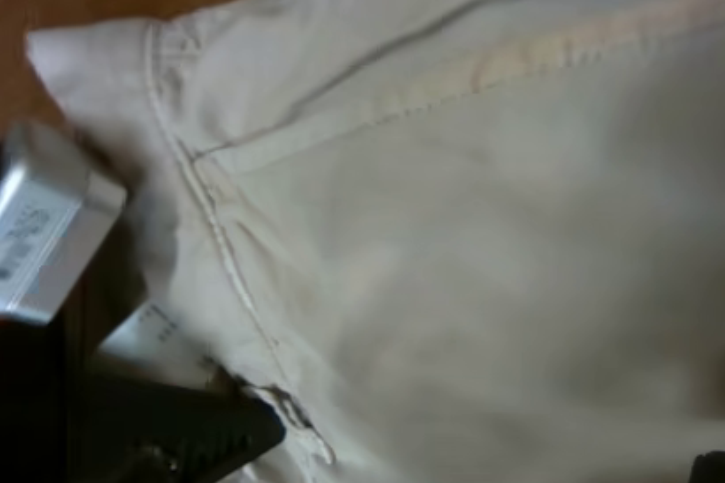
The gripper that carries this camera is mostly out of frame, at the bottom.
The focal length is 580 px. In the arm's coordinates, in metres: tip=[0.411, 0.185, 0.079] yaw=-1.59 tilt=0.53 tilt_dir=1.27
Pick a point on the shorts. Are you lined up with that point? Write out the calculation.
Shorts: pixel (577, 255)
Going straight down, the gripper lands at: (569, 324)
Offset right in the picture ≈ 0.000 m
Offset up in the picture ≈ 0.020 m
Picture right, in the arm's axes = (cos(yaw), sin(yaw)) = (cos(-1.59), sin(-1.59)) = (-0.019, -1.000)
Picture up, in the arm's axes = (-sin(yaw), cos(yaw)) = (1.000, -0.019)
Move = offset right × picture right + offset up × picture up = 0.000 × (-0.019, -1.000) + 0.020 × (1.000, -0.019) = (0.020, 0.000) m
New position = tip + move = (0.411, 0.185) + (0.020, 0.000) = (0.431, 0.185) m
Distance to move = √(0.020² + 0.000²) = 0.02000 m
Lined up (within 0.02 m)? 0.02000 ≥ 0.02, so no
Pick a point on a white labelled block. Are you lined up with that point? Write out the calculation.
White labelled block: pixel (29, 220)
Going straight down, the gripper lands at: (569, 324)
Offset right in the picture ≈ -0.108 m
Offset up in the picture ≈ 0.033 m
Picture right, in the arm's axes = (cos(yaw), sin(yaw)) = (cos(-1.59), sin(-1.59)) = (-0.019, -1.000)
Picture up, in the arm's axes = (-sin(yaw), cos(yaw)) = (1.000, -0.019)
Move = offset right × picture right + offset up × picture up = -0.108 × (-0.019, -1.000) + 0.033 × (1.000, -0.019) = (0.035, 0.107) m
New position = tip + move = (0.411, 0.185) + (0.035, 0.107) = (0.446, 0.292) m
Distance to move = √(0.035² + 0.107²) = 0.113 m
Lined up (within 0.02 m)? 0.113 ≥ 0.02, so no
